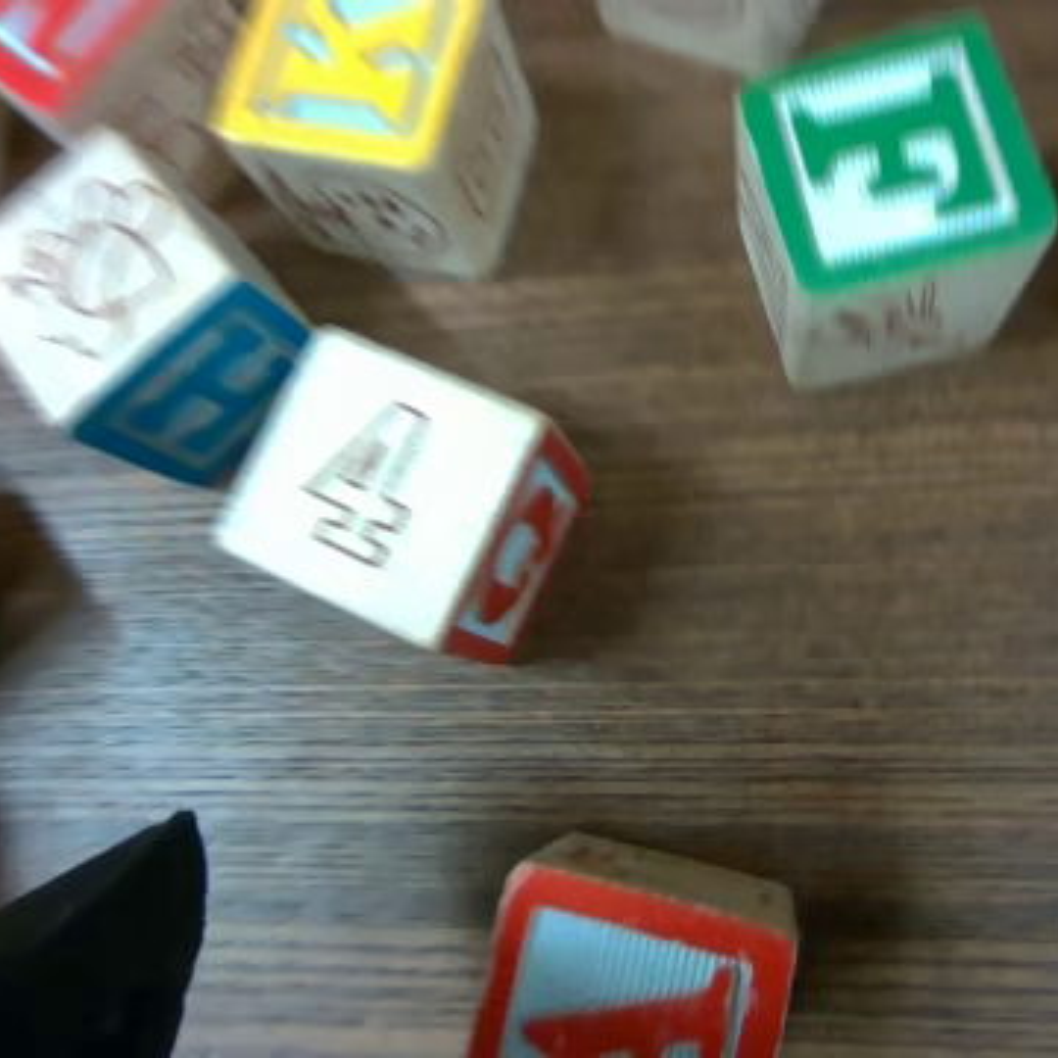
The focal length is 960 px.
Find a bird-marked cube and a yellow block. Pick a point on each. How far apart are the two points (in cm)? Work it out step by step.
Bird-marked cube: at (415, 480), depth ≈ 10.7 cm
Yellow block: at (342, 74), depth ≈ 12.1 cm
Gap across the image ≈ 5.4 cm
Depth gap = 12.1 - 10.7 = 1.4 cm
Distance = √(gap across the image² + depth gap²) = √(5.4² + 1.4²) = 5.6 cm
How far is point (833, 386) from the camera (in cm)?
13.6
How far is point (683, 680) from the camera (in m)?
0.13
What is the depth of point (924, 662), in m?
0.13
